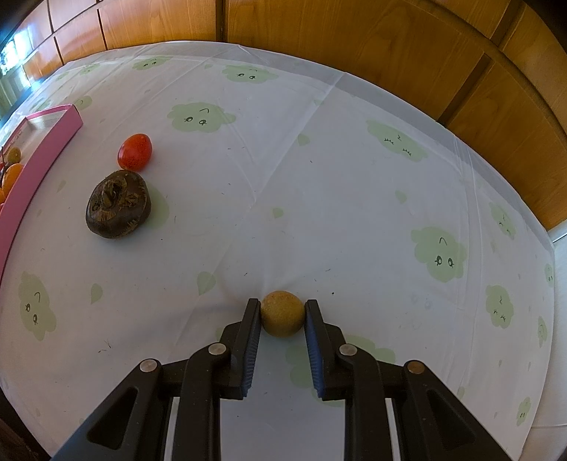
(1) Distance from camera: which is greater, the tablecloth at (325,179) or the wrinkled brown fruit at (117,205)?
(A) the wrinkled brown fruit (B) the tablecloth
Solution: B
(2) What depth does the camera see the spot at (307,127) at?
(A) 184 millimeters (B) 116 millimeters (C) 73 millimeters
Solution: A
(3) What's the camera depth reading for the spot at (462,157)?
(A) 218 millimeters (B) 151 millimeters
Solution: A
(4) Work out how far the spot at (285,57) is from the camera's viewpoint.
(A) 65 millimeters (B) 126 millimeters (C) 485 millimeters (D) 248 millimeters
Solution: D
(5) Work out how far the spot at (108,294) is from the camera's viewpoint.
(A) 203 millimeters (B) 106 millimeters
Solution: B
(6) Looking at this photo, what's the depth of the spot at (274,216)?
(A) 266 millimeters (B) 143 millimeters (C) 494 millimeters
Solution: B
